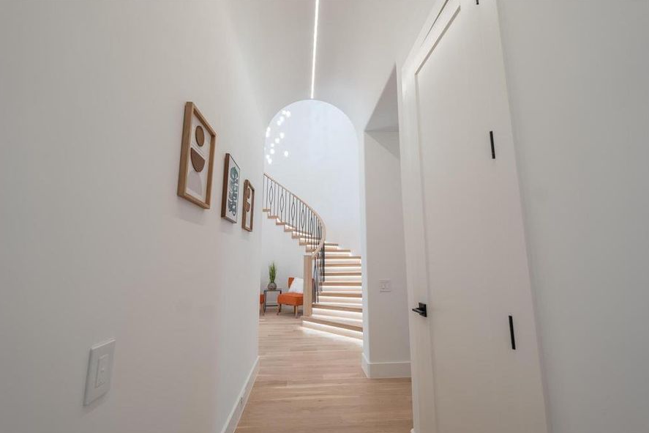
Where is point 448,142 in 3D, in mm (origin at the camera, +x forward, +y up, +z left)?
(1371, 376, -631)

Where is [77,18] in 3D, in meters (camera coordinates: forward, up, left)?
(0.60, 0.44, 0.55)

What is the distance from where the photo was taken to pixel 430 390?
1501mm

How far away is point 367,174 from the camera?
317 centimetres

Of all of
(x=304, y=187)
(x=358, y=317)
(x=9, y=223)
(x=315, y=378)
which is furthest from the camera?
(x=304, y=187)

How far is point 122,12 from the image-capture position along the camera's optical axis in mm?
745

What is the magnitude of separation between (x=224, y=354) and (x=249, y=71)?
7.42ft

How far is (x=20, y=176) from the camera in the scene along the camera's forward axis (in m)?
0.47

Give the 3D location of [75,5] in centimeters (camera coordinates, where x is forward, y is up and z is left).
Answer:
(60, 47, 55)

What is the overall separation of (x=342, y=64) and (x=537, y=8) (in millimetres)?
2064

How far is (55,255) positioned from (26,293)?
0.09 metres

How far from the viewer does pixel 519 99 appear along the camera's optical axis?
0.92 m

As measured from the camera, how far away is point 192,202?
1.22m

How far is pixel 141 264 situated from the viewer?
2.79 ft

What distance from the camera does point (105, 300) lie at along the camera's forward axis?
0.69 meters

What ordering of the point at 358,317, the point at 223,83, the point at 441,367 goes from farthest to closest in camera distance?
the point at 358,317 > the point at 223,83 > the point at 441,367

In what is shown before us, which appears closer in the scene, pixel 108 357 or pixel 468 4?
pixel 108 357

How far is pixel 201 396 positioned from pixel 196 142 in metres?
1.23

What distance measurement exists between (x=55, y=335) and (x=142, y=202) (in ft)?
1.37

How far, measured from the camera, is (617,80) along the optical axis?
25.0 inches

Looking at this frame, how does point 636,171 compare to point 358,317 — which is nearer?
point 636,171

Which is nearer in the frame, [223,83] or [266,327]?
[223,83]

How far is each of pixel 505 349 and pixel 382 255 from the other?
2.07m
